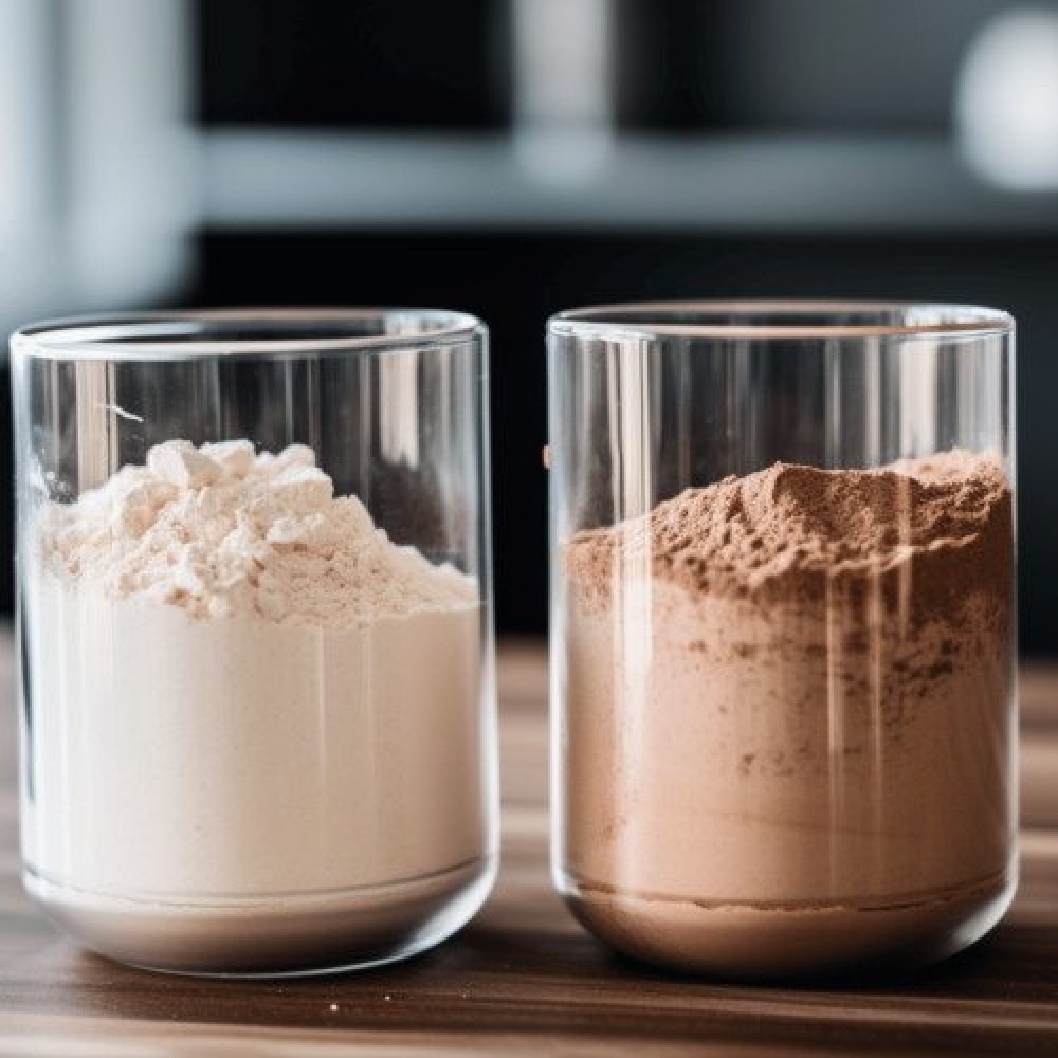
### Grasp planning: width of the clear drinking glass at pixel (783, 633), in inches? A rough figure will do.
About 3 in

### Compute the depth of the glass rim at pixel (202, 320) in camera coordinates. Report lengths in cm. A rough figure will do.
About 41 cm

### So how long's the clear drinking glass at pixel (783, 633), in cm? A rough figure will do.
About 10 cm

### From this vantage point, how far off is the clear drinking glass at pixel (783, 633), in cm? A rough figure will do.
About 35 cm

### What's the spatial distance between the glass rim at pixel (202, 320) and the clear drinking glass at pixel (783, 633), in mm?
About 126 mm

